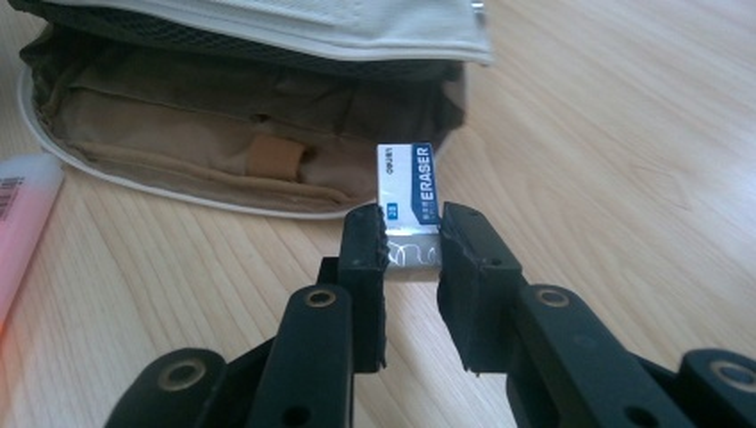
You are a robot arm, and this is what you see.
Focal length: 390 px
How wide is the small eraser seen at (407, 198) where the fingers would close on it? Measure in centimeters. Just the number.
1.4
